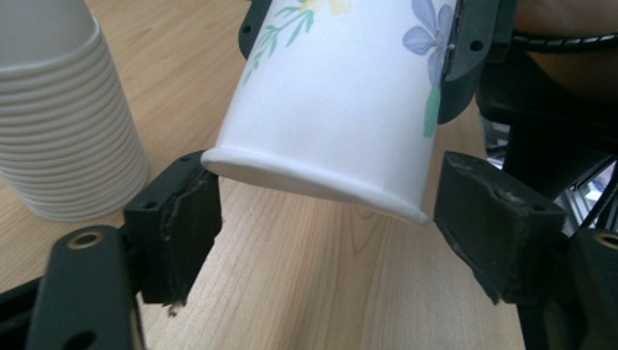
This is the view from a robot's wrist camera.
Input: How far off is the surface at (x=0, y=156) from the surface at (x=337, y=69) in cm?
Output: 17.1
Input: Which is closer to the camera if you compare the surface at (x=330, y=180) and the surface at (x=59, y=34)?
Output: surface at (x=330, y=180)
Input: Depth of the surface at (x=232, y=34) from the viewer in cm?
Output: 38.6
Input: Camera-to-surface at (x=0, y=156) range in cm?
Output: 15.1
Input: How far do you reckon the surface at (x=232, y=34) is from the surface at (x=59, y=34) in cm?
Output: 28.1
